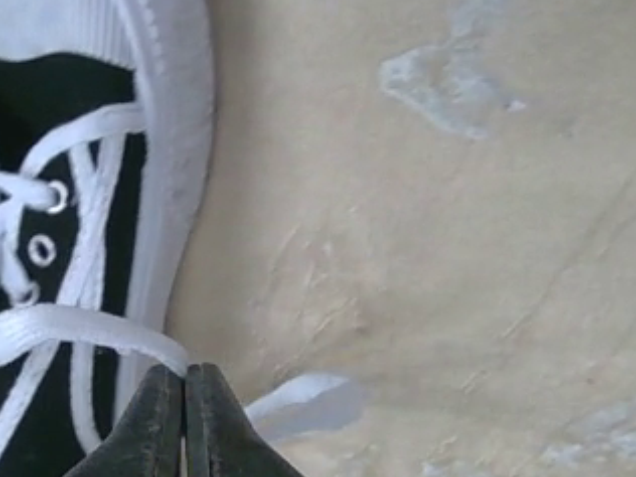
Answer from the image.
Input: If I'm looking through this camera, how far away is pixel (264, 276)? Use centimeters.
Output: Somewhere near 26.7 centimeters.
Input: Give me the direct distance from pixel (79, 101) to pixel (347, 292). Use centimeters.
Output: 9.4 centimeters
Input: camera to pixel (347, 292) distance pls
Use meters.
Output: It's 0.259 meters away.
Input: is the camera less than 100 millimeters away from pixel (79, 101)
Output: Nope
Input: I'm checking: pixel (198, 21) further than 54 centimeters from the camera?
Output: Nope
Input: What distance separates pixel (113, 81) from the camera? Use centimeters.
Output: Maybe 21.9 centimeters.
